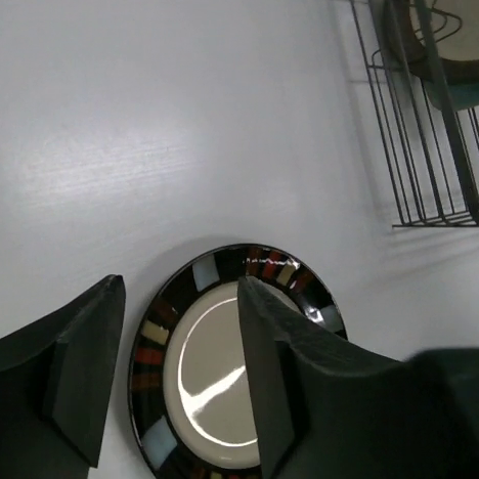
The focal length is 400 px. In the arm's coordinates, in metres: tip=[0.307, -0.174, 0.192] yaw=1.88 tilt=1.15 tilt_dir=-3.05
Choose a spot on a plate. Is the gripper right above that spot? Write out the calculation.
Plate: pixel (188, 391)
Going straight down, the gripper lands at: (88, 304)
Gap right in the picture ≈ 0.082 m
Gap up in the picture ≈ -0.069 m
Picture right, in the arm's axes = (cos(yaw), sin(yaw)) = (cos(1.88), sin(1.88)) = (-0.304, 0.953)
Picture up, in the arm's axes = (-sin(yaw), cos(yaw)) = (-0.953, -0.304)
Move = gap right × picture right + gap up × picture up = 0.082 × (-0.304, 0.953) + (-0.069) × (-0.953, -0.304) = (0.041, 0.099) m
Target = tip + move = (0.307, -0.174) + (0.041, 0.099) = (0.348, -0.075) m
Distance to move = √(0.041² + 0.099²) = 0.107 m
Lined up (within 0.02 m)? 0.107 ≥ 0.02, so no
